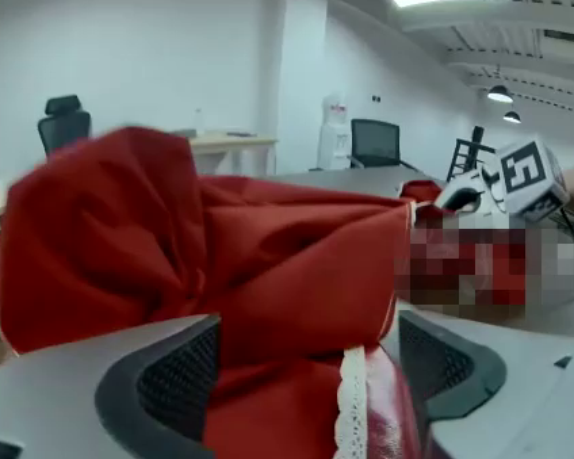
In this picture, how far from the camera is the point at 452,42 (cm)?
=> 222.6 centimetres.
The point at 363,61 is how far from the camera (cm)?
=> 228.8 centimetres.
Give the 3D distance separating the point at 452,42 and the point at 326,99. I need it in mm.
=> 3227 millimetres.
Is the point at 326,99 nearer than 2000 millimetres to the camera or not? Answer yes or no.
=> No.
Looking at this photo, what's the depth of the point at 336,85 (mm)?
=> 2367 millimetres.
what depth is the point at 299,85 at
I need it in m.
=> 1.992 metres.
